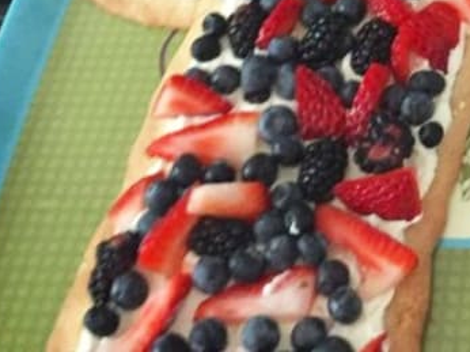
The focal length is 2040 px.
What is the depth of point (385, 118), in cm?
76.7
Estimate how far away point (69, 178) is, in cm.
80.3
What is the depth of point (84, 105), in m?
0.827
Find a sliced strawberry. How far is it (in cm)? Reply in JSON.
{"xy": [264, 298], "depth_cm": 72.1}
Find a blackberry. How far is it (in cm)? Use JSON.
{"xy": [219, 237], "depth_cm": 73.5}
